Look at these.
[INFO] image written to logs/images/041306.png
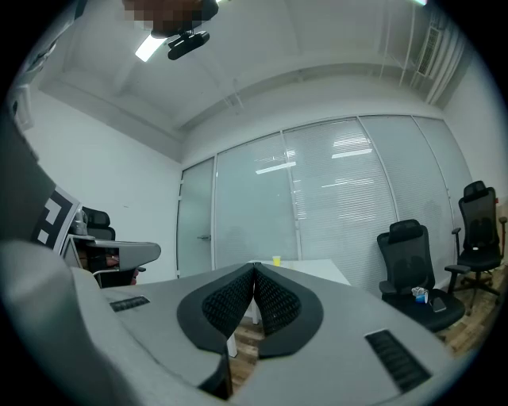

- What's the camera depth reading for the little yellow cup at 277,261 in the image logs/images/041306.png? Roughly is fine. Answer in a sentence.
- The depth of the little yellow cup at 277,261 in the image logs/images/041306.png is 0.9 meters.
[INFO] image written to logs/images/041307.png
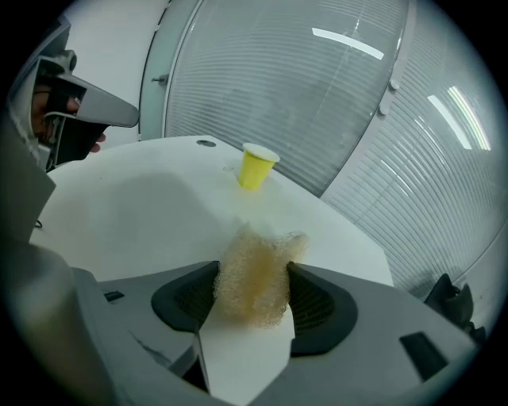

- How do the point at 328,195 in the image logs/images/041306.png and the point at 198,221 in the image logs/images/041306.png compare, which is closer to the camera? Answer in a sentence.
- Between the point at 328,195 in the image logs/images/041306.png and the point at 198,221 in the image logs/images/041306.png, the one that comes first in depth is the point at 328,195 in the image logs/images/041306.png.
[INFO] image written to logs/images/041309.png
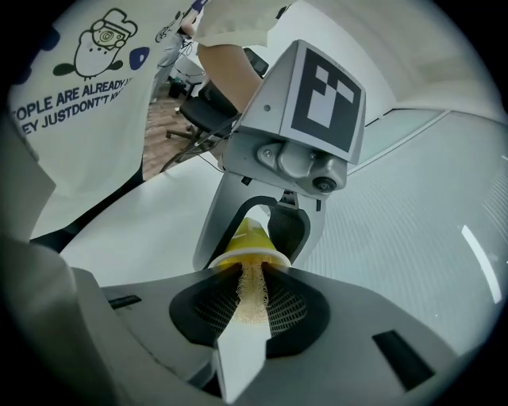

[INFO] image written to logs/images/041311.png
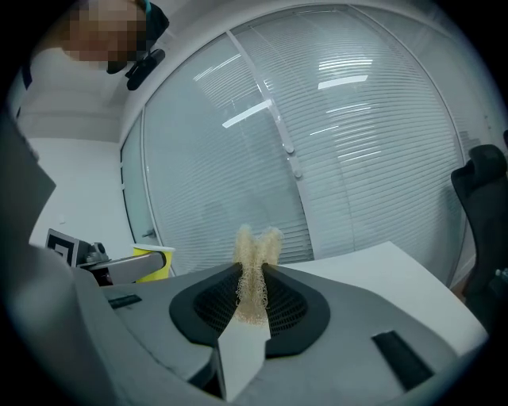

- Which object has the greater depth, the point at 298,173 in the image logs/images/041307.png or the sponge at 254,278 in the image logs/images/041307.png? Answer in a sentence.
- Of the point at 298,173 in the image logs/images/041307.png and the sponge at 254,278 in the image logs/images/041307.png, the more remote from the camera is the point at 298,173 in the image logs/images/041307.png.
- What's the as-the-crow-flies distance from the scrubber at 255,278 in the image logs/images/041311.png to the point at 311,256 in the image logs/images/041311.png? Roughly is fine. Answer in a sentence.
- Measured point to point, the scrubber at 255,278 in the image logs/images/041311.png and the point at 311,256 in the image logs/images/041311.png are 0.5 meters apart.
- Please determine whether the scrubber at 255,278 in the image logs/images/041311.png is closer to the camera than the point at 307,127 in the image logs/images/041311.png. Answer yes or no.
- Yes
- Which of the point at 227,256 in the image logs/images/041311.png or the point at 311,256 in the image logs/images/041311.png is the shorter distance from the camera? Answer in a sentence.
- Of the point at 227,256 in the image logs/images/041311.png and the point at 311,256 in the image logs/images/041311.png, the shallower in depth is the point at 311,256 in the image logs/images/041311.png.
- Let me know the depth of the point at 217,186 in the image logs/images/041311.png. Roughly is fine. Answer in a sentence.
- The point at 217,186 in the image logs/images/041311.png appears at a camera distance of 0.5 meters.
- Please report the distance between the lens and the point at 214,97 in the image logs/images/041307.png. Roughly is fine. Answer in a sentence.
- The estimated depth of the point at 214,97 in the image logs/images/041307.png from the camera is 0.4 meters.
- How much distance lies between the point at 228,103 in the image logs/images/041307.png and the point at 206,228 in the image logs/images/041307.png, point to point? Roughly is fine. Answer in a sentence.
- The direct distance between the point at 228,103 in the image logs/images/041307.png and the point at 206,228 in the image logs/images/041307.png works out to 0.5 meters.
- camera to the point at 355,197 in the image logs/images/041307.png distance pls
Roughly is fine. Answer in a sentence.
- The depth at the point at 355,197 in the image logs/images/041307.png is 0.3 meters.
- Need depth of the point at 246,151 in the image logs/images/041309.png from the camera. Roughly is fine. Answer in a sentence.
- From the lens, the point at 246,151 in the image logs/images/041309.png is about 0.1 meters away.
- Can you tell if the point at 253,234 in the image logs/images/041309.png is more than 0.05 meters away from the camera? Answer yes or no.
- Yes
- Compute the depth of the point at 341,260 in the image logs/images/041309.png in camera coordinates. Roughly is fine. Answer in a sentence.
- Looking through the camera, the point at 341,260 in the image logs/images/041309.png is about 0.4 meters away.
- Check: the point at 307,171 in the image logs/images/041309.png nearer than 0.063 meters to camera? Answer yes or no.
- No
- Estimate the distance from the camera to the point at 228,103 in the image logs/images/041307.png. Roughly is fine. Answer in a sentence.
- The z-distance from the camera to the point at 228,103 in the image logs/images/041307.png is 0.4 meters.
